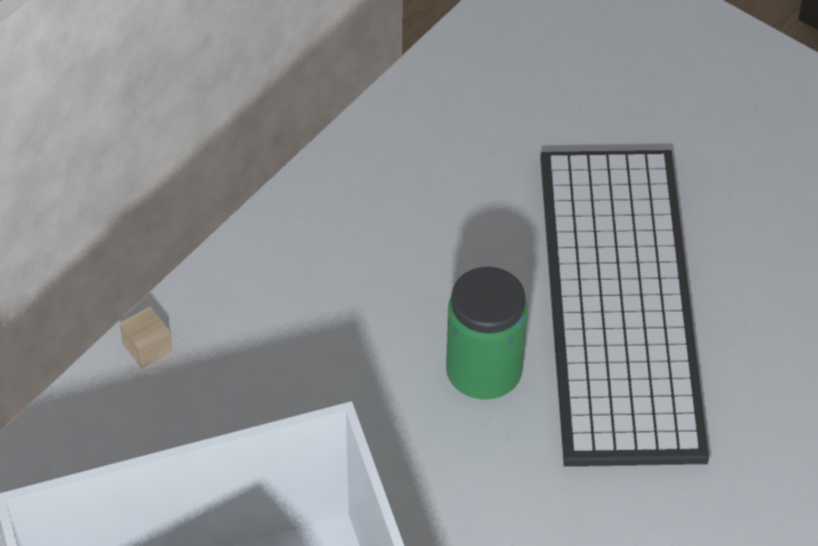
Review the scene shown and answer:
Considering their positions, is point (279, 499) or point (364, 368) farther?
point (364, 368)

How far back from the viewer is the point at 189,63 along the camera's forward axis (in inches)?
97.35

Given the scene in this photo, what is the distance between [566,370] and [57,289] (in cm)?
65.8

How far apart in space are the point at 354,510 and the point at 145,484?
19.9 centimetres

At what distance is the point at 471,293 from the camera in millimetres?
2028

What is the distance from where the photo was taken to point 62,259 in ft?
8.106

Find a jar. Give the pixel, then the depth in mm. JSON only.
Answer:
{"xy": [486, 333], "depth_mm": 2018}

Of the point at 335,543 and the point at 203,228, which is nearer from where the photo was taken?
the point at 335,543

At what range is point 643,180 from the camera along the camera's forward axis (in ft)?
7.344

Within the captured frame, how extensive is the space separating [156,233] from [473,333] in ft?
2.257

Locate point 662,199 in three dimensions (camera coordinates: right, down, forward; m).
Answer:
(0.246, -0.072, 2.229)

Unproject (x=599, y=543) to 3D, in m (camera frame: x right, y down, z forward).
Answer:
(0.167, 0.238, 2.016)

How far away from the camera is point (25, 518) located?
1.872 metres

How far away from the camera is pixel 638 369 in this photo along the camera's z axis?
2.106m

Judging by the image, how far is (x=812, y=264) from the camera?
220.0 centimetres

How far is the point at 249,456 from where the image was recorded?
190.4 centimetres

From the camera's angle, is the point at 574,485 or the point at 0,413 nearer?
the point at 574,485

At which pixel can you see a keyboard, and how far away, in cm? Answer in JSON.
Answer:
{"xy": [621, 310], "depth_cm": 214.9}

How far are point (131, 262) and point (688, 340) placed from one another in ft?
2.447
